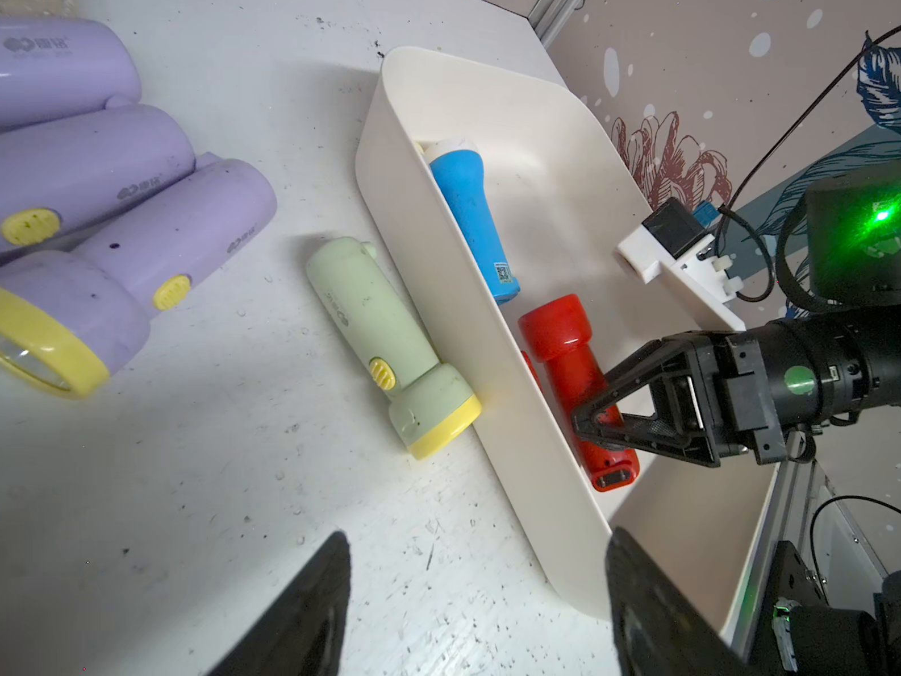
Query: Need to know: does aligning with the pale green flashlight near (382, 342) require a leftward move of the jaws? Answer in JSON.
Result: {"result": true}
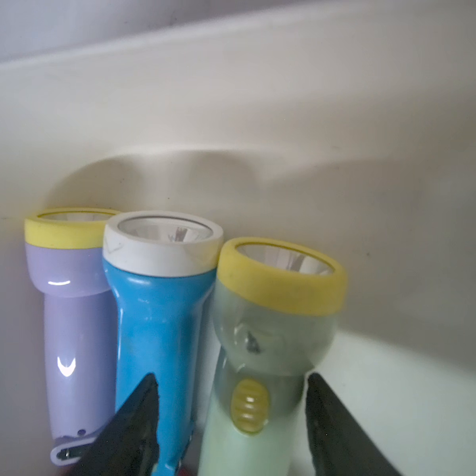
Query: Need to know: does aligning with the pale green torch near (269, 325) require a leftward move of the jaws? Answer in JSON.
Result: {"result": false}
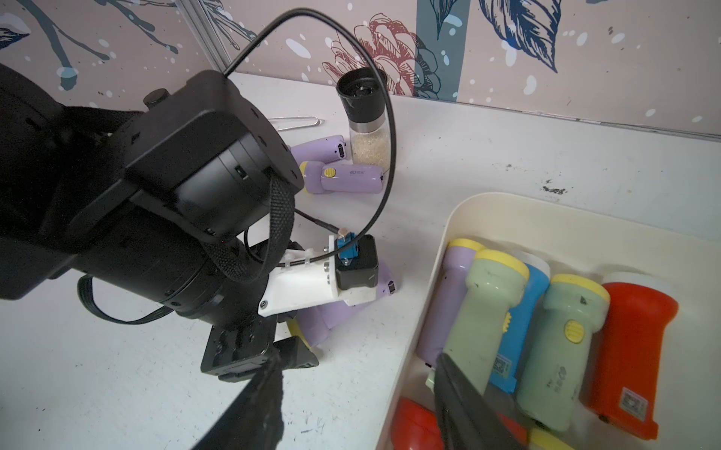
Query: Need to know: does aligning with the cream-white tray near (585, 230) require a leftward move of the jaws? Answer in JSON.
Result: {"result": false}
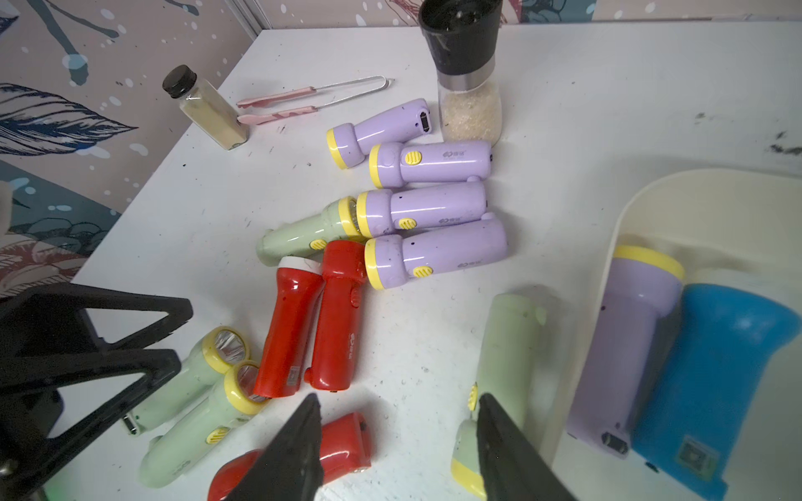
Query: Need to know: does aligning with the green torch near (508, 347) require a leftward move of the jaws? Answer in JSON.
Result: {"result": false}
